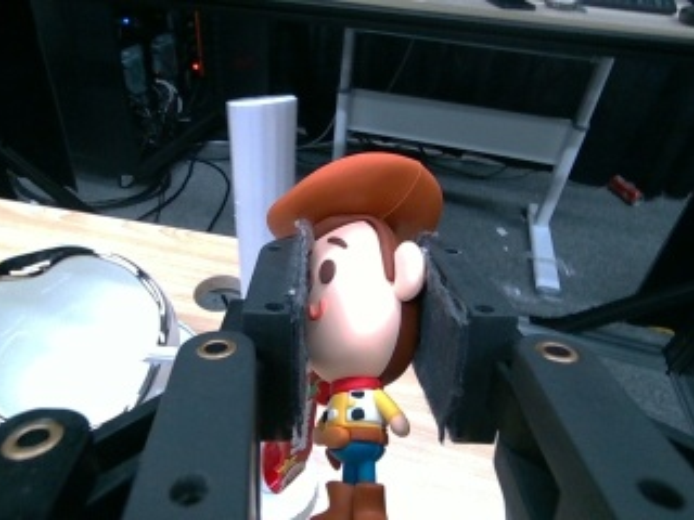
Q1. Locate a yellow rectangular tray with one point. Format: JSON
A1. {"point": null}

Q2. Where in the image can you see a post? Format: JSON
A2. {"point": [261, 163]}

